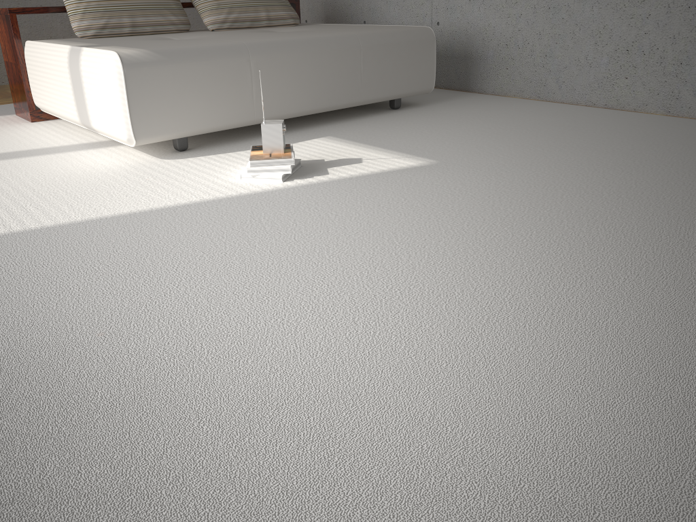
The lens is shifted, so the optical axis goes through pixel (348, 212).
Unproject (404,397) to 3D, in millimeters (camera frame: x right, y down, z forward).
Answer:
(109, 353, 1152)

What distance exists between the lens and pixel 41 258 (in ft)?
6.01

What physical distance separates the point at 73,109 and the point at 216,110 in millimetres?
889

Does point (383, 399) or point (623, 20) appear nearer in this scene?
point (383, 399)

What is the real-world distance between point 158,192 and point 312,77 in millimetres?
1317

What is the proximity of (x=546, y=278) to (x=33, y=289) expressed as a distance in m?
1.39

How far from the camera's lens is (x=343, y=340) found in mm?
1349

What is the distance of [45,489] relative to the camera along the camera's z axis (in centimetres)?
96

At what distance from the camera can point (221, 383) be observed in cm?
121

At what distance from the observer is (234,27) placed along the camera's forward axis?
429 cm

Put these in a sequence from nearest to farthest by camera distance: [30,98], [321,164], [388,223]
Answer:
1. [388,223]
2. [321,164]
3. [30,98]

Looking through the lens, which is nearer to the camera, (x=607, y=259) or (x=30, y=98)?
(x=607, y=259)

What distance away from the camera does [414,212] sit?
2.13 meters

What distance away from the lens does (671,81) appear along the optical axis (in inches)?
139

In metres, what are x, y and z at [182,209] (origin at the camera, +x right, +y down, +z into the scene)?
(-0.61, -0.01, 2.22)

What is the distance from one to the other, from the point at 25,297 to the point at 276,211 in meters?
0.87

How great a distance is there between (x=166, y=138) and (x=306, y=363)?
197cm

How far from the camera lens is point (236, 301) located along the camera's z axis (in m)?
1.54

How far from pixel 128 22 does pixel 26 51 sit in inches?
25.4

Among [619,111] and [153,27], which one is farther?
[153,27]

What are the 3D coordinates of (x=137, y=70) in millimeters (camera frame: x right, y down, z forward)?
(-961, -651, 2744)

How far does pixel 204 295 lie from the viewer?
157 cm

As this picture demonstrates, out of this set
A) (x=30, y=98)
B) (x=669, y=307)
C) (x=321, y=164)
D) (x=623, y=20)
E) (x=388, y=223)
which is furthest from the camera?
(x=30, y=98)
